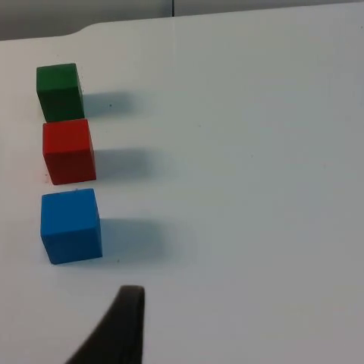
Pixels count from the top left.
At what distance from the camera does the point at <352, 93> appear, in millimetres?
608 mm.
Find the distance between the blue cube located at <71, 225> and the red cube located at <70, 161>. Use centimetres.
9.9 cm or so.
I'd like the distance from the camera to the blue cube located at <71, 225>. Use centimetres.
The camera is 40.6 cm from the blue cube located at <71, 225>.
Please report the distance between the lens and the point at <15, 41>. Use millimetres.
Roughly 696 mm from the viewpoint.
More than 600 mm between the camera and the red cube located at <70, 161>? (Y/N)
N
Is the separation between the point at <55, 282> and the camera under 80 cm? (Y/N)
Y
